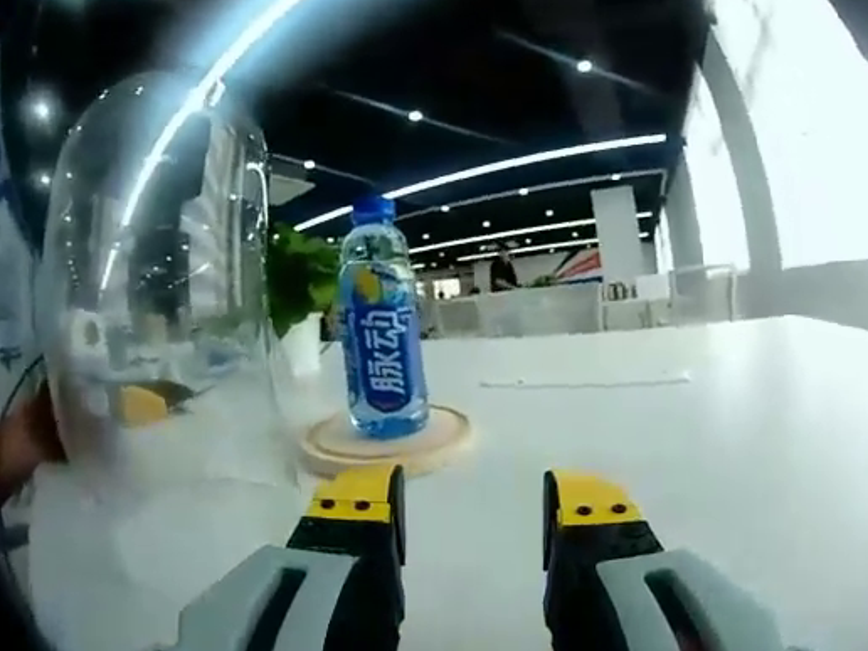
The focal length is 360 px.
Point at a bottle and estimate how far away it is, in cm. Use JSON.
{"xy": [381, 322], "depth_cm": 27.7}
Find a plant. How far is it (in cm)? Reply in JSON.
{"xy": [301, 263], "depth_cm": 60.7}
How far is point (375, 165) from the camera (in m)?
3.86
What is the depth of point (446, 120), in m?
3.25
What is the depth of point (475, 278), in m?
4.79
